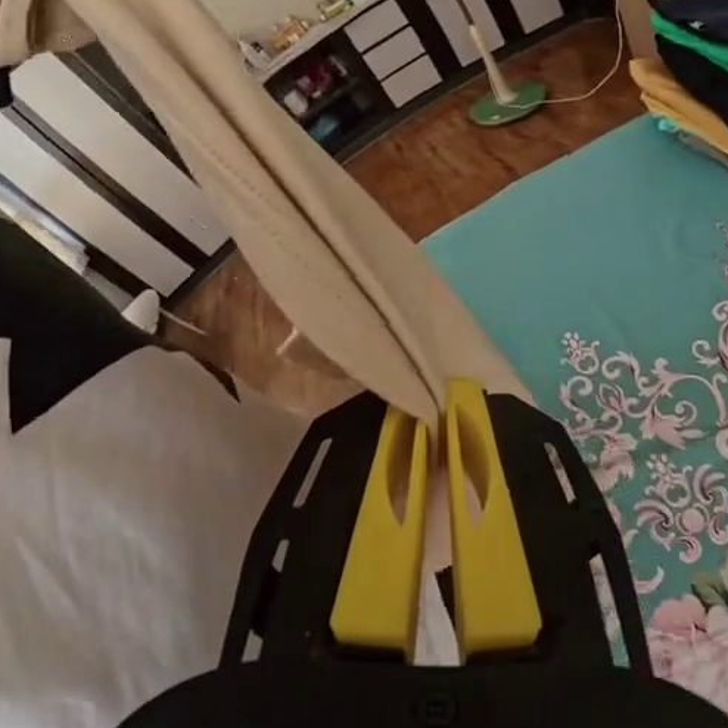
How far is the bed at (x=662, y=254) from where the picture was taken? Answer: Maybe 0.58 m.
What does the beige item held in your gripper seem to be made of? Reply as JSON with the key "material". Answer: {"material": "fabric"}
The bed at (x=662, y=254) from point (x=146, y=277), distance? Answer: My estimate is 3.47 m.
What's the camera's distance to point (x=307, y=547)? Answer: Maybe 0.07 m.
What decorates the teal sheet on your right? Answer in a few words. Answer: Pink flowers and pale scrollwork
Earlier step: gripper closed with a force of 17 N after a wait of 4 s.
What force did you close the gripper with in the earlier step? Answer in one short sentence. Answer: The gripper was closed with a force of 17 N.
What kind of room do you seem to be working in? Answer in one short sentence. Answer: It looks like a bedroom.
